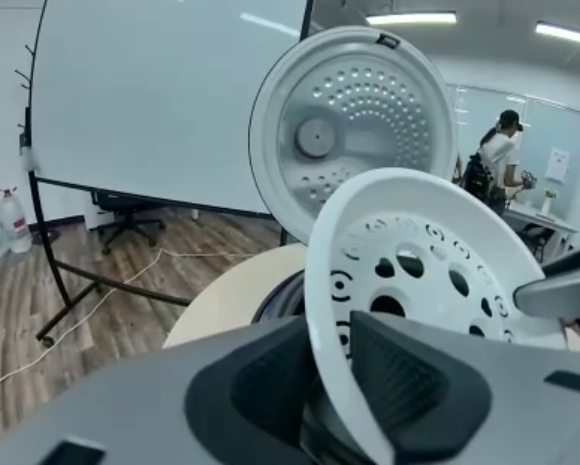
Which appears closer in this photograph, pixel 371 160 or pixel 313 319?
pixel 313 319

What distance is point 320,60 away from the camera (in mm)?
185

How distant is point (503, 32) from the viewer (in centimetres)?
164.8

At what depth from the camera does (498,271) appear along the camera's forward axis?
13.8cm

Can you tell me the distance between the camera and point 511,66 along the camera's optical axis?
1790mm

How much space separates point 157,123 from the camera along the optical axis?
1.975 ft

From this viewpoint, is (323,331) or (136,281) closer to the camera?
(323,331)

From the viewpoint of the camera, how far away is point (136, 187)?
2.302 feet

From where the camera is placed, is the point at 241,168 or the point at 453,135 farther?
the point at 241,168

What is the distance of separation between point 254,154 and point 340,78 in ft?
0.397

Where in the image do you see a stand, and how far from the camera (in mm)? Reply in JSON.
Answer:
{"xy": [172, 87], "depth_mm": 553}

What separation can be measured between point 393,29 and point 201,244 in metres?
4.659

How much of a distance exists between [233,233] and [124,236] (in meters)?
1.093

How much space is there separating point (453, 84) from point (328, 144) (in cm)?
408.2

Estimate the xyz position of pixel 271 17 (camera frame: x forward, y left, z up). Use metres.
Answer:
(0.451, 0.075, 0.570)

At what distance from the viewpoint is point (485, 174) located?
141.4 centimetres

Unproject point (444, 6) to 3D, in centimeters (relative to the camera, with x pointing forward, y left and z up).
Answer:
(187.1, -221.4, 340.2)

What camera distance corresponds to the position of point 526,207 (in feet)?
6.021
